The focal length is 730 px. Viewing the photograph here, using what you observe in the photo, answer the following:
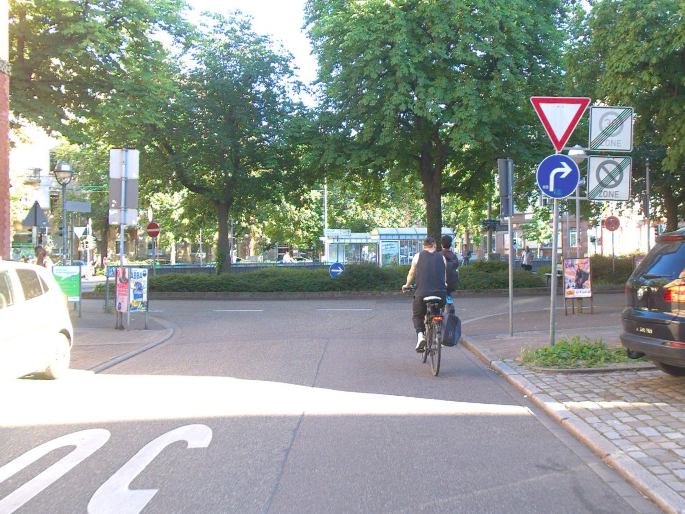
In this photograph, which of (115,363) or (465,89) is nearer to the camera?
(115,363)

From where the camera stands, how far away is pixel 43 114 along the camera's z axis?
19.7m

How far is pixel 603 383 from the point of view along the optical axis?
311 inches

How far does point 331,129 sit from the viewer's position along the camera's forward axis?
25.4 metres

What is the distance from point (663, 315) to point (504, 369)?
9.08ft

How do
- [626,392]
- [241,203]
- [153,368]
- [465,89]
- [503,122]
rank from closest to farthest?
[626,392]
[153,368]
[465,89]
[503,122]
[241,203]

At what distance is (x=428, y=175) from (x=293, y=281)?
6.79 meters

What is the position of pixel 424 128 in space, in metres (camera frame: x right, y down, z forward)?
(3.04, -4.53, 26.72)

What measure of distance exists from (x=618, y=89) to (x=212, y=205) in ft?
61.3

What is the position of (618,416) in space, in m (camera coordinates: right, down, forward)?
(2.47, 1.36, 6.40)

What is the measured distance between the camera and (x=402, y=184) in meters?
34.4

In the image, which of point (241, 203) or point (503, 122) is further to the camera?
point (241, 203)

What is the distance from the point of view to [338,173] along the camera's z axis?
31.2 metres

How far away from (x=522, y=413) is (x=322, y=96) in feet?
71.2

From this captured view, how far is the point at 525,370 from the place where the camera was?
30.6 feet

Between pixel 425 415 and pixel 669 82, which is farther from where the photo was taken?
pixel 669 82

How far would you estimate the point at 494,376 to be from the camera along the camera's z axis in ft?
30.2

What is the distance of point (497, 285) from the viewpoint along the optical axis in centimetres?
2634

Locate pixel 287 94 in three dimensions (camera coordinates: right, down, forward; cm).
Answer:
(-241, -678, 3186)

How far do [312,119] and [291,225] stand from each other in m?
35.9

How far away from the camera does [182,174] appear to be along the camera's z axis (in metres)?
30.1

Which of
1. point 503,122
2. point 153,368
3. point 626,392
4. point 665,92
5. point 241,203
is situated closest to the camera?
point 626,392

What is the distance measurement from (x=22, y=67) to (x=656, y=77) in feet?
53.6
